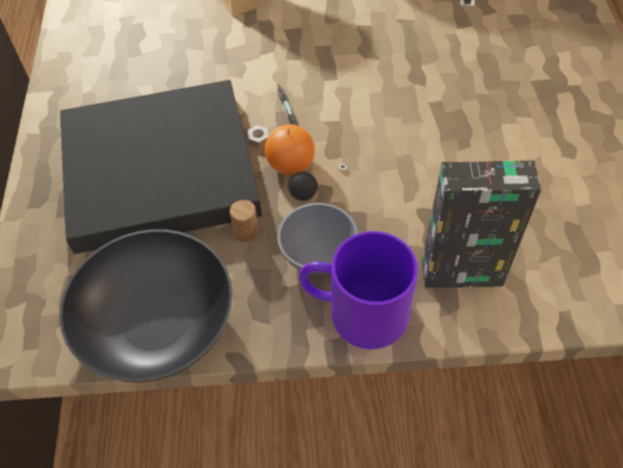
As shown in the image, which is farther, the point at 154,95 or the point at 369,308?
the point at 154,95

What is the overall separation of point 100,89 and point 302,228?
386 mm

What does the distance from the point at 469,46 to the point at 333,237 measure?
39.6 cm

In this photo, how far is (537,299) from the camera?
81.1 centimetres

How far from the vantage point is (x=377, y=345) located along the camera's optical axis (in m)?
0.774

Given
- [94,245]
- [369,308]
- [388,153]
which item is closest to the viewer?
[369,308]

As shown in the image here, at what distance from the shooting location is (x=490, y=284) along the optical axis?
0.815 metres

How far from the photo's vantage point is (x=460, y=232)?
0.728 meters

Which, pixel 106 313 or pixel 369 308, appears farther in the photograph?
pixel 106 313

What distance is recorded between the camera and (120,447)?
1.539 metres

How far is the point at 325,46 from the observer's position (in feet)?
3.465

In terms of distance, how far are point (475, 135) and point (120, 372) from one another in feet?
1.781

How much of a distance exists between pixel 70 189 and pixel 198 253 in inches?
7.52

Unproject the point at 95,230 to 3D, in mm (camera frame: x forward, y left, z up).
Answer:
(837, 253, 4)

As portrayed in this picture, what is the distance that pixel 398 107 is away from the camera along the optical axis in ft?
3.225

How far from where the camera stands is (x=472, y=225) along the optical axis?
28.27 inches

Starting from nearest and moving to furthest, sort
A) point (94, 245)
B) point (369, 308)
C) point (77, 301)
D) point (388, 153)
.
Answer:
point (369, 308)
point (77, 301)
point (94, 245)
point (388, 153)

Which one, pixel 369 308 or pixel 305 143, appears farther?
pixel 305 143

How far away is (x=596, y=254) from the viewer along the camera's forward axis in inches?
33.16

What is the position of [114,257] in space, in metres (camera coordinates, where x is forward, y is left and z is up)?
(0.817, 0.226, -0.027)

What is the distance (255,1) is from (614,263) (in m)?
0.645

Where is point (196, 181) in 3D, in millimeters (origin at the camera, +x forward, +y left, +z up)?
(875, 142, 64)

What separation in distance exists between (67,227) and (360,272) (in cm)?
34.9
